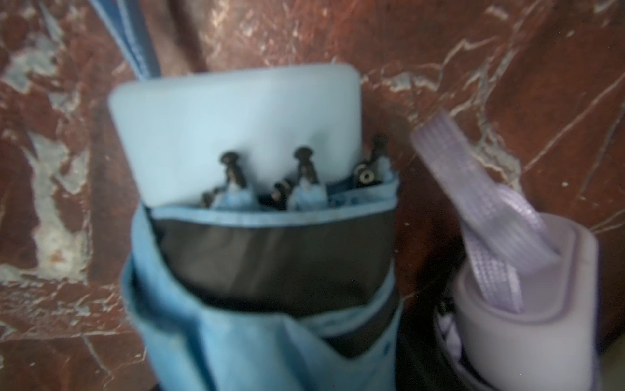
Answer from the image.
**Question:** which of the point at (532, 146) and the lilac umbrella @ (523, 321) does the camera see from farther away
**Answer:** The point at (532, 146).

**Question:** Is the point at (118, 372) nearer the camera than the point at (366, 43), or is it the reverse?
**Answer:** The point at (366, 43).

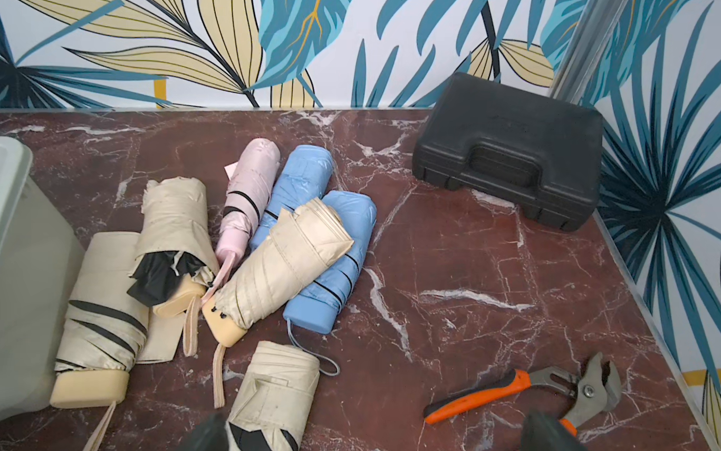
**Question:** which of the point at (371, 289) and the beige umbrella @ (267, 406) does the camera see from farther away
**Answer:** The point at (371, 289).

**Question:** Is the point at (200, 83) nearer the camera than the point at (501, 172), or is it the reverse?
**Answer:** The point at (501, 172).

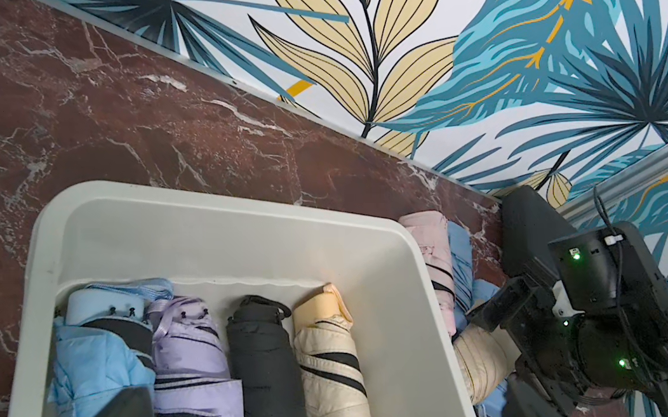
**Question:** which of the lilac umbrella @ (196, 415) and the cream umbrella @ (334, 389) does the camera see from farther away
**Answer:** The cream umbrella.

**Question:** Is the point at (209, 184) nearer the camera than the point at (202, 386), or is it the reverse?
**Answer:** The point at (202, 386).

